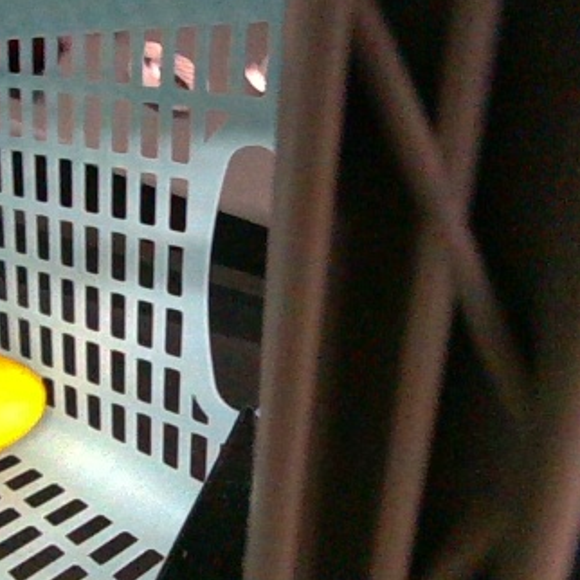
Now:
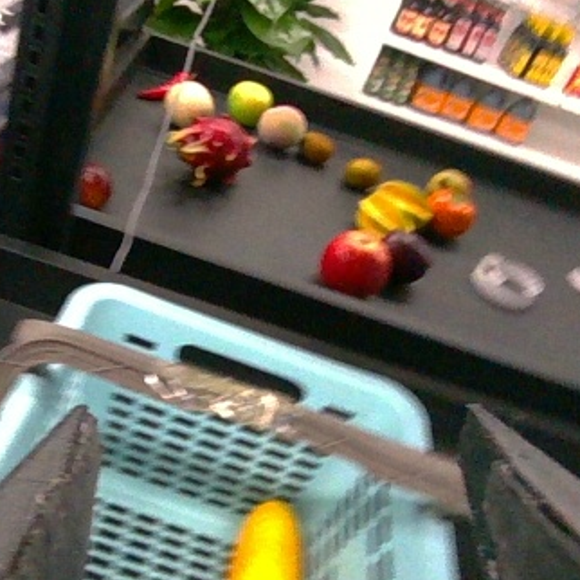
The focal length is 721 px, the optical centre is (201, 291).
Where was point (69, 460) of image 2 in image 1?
on the gripper
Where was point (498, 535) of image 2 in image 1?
on the gripper
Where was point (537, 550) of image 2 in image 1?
on the gripper
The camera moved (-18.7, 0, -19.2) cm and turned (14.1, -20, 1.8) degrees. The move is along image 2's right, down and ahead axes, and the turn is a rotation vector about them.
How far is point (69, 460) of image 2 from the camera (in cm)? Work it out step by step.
Match in image 1: it moves with the camera, so can't triangulate
Depth ≈ 8.7 cm
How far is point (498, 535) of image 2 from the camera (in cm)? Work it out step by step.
Match in image 1: it moves with the camera, so can't triangulate
Depth ≈ 8.5 cm
